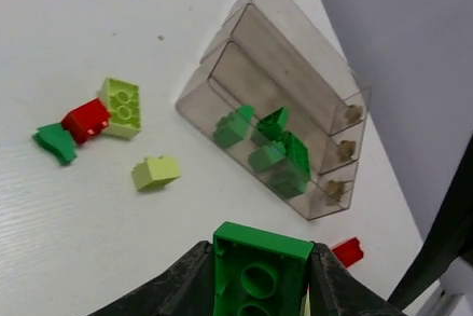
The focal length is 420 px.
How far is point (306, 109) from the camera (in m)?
0.619
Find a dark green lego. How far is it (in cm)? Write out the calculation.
Pixel: (234, 125)
Endpoints: (228, 115), (243, 139)
Size in pixels = sqrt((243 - 228)**2 + (139 - 115)**2) = 28 px
Actual size ~ 3.2 cm
Distance = focal length * actual size / size in pixels = 420 * 3.2 / 28 = 48.0 cm
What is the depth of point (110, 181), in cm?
38.1
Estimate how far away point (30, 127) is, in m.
0.344
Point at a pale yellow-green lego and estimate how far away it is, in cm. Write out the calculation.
Pixel: (154, 173)
Endpoints: (133, 176), (179, 168)
Size in pixels = sqrt((179 - 133)**2 + (176 - 168)**2) = 47 px
Actual size ~ 4.2 cm
Distance = focal length * actual size / size in pixels = 420 * 4.2 / 47 = 37.5 cm
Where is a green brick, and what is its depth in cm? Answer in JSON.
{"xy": [262, 276], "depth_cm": 14.1}
